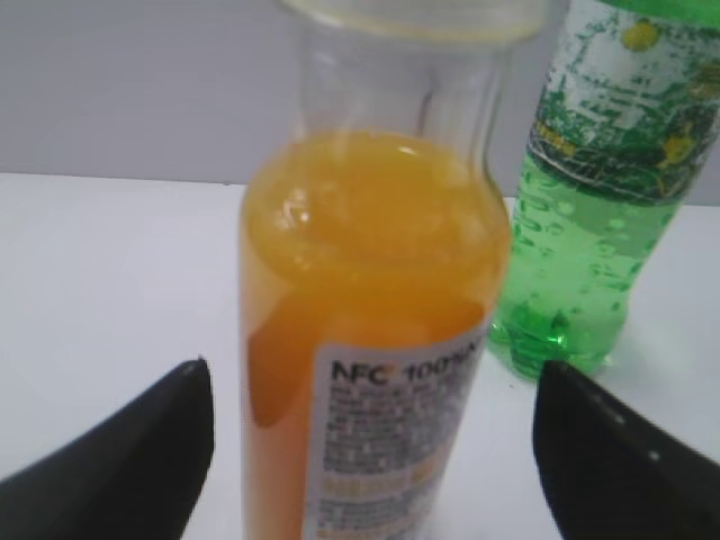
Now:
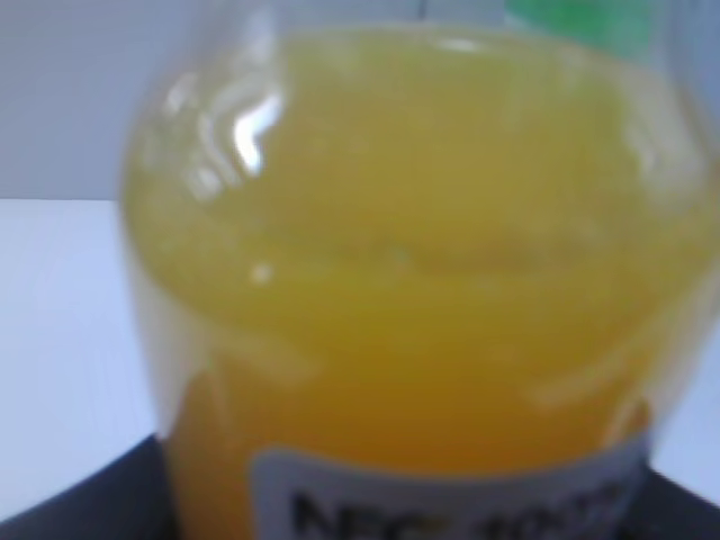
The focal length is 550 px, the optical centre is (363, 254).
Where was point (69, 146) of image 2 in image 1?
[58, 117]
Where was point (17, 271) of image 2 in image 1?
[2, 258]
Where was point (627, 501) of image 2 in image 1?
on the gripper
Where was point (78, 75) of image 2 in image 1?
[71, 39]
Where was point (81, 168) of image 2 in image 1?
[71, 142]
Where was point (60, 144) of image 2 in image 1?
[47, 115]
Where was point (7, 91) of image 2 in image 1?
out of view
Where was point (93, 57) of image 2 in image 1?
[89, 19]
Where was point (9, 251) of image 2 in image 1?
out of view
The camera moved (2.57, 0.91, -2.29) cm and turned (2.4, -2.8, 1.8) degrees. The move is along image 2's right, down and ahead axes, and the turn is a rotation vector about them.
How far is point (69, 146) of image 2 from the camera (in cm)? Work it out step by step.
Match in image 1: (58, 117)
Lens distortion: small
With the camera's turn undone = (58, 117) rotated by (-2.4, 2.8, -1.8) degrees = (91, 153)
Parallax in x = 91 - 69 = 22 px
Pixels from centre = 91 - 363 = -272 px
Depth = (focal length * move right - pixels from centre * move ahead) / parallax = (550 * 2.57 - (-272) * (-2.29)) / 22 = (1413.5 - 622.88) / 22 = 790.62 / 22 = 35.9 cm
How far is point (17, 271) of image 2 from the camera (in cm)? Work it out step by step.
Match in image 1: (2, 258)
Lens distortion: small
With the camera's turn undone = (2, 258) rotated by (-2.4, 2.8, -1.8) degrees = (39, 291)
Parallax in x = 39 - 17 = 22 px
Pixels from centre = 39 - 363 = -324 px
Depth = (focal length * move right - pixels from centre * move ahead) / parallax = (550 * 2.57 - (-324) * (-2.29)) / 22 = (1413.5 - 741.96) / 22 = 671.54 / 22 = 30.5 cm
